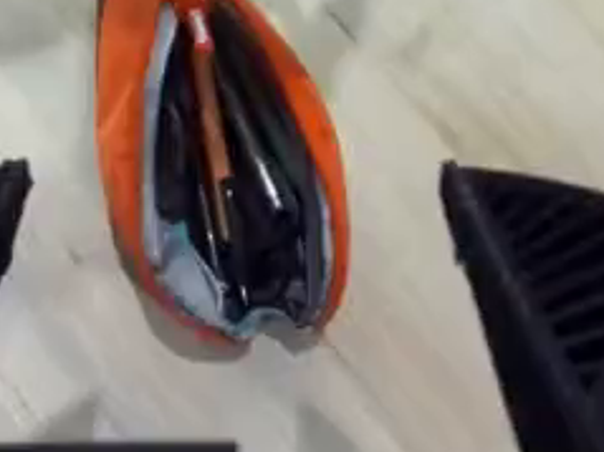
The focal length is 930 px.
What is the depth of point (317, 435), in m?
0.476
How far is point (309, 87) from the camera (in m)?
0.454
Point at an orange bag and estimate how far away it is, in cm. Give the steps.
Position in the image: (233, 231)
Opposite edges: (100, 147), (327, 112)
Apparent size = √((327 - 100)² + (147 - 112)²) = 230 px
Real size ≈ 11.2 cm
Depth = focal length × real size / apparent size = 930 × 11.2 / 230 = 45.3 cm
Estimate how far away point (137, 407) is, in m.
0.468
